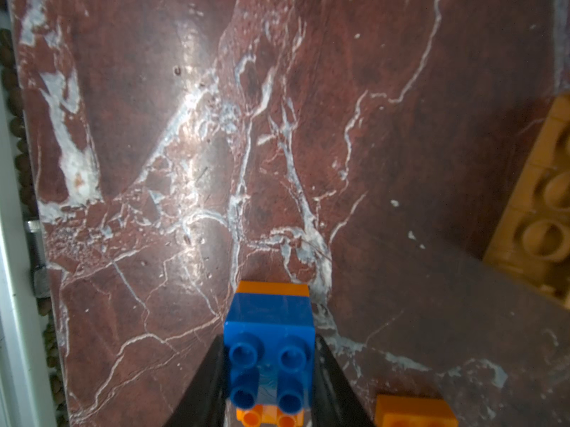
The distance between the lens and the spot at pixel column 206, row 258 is 109 mm.
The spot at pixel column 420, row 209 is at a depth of 104 mm.
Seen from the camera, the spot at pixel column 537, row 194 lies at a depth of 95 mm.
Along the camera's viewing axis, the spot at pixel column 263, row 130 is 97 mm out.
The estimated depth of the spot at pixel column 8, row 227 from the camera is 108 mm.
